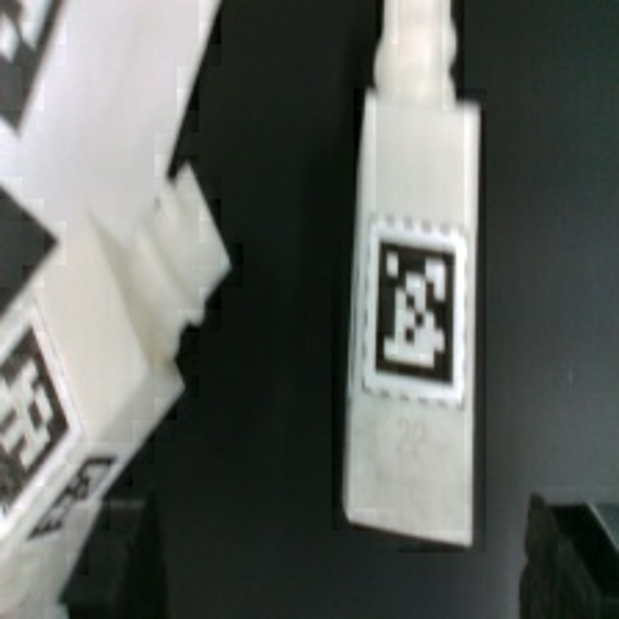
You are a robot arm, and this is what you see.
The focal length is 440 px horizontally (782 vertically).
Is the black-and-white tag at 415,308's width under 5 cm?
yes
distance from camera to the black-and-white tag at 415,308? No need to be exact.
11 cm or so.
